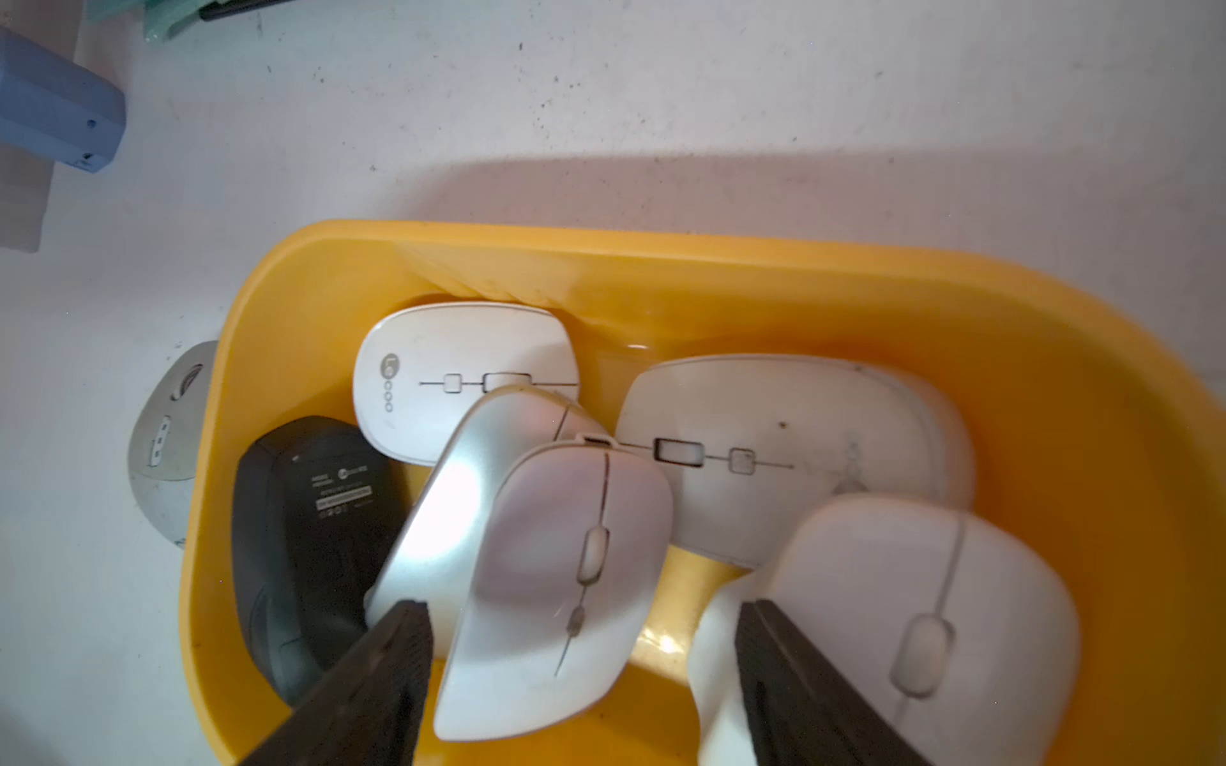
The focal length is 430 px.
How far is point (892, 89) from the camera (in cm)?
14.8
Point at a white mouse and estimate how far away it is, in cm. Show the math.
Position in the image: (444, 352)
Endpoints: (356, 415), (559, 322)
Apparent size = sqrt((559 - 356)^2 + (415 - 322)^2) = 223 px
Physical size: about 9.1 cm
Distance from the camera = focal length * physical size / apparent size = 430 * 9.1 / 223 = 17.5 cm
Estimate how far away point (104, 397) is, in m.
0.288
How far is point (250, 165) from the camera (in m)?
0.256
